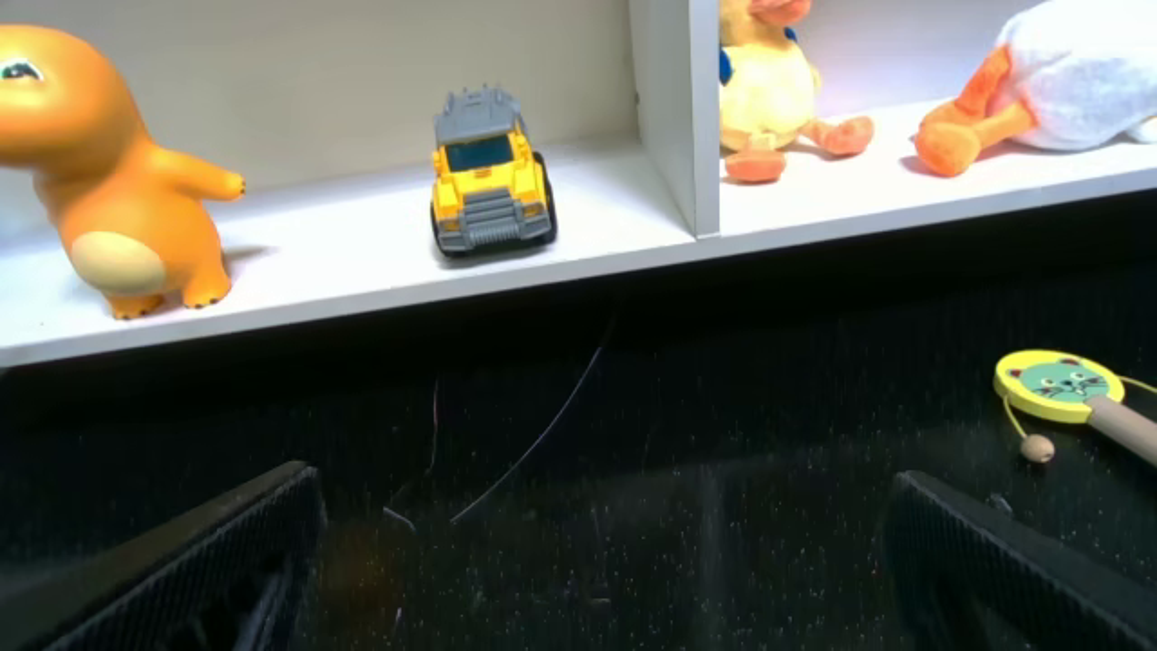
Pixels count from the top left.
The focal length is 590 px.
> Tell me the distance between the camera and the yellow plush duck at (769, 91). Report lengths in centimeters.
about 33.5 centimetres
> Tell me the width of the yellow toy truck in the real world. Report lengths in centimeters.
about 5.3 centimetres
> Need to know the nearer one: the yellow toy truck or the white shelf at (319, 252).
the yellow toy truck
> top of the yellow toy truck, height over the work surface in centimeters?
about 17.0 centimetres
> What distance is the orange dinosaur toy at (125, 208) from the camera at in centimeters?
about 27.6 centimetres
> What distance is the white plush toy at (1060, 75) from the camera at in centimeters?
about 28.6 centimetres
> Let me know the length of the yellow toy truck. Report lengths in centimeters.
about 7.8 centimetres
